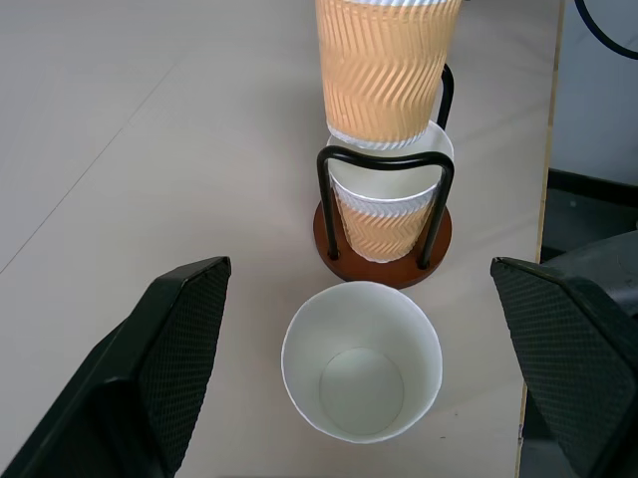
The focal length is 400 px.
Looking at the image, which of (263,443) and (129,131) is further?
(129,131)

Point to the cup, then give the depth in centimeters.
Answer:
(386, 212), 21.4 centimeters

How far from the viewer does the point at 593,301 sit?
0.071 meters

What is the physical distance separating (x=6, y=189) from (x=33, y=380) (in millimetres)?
201

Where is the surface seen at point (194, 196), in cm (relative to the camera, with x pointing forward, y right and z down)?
(33.8, -10.7, -3.9)

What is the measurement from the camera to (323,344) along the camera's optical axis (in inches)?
9.22

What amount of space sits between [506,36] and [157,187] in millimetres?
381

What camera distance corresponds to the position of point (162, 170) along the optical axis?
358mm

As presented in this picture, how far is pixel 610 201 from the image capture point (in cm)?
101.8

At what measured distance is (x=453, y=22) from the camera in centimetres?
14.5

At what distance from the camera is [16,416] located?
261 mm

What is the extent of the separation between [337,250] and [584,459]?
0.214 m

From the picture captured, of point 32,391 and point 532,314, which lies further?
point 32,391

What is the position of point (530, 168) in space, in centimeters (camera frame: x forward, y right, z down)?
(32.1, 17.5, -6.0)

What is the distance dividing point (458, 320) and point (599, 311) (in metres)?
0.205

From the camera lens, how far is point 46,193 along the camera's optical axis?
1.185 ft

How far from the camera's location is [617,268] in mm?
380

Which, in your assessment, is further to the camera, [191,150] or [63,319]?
[191,150]
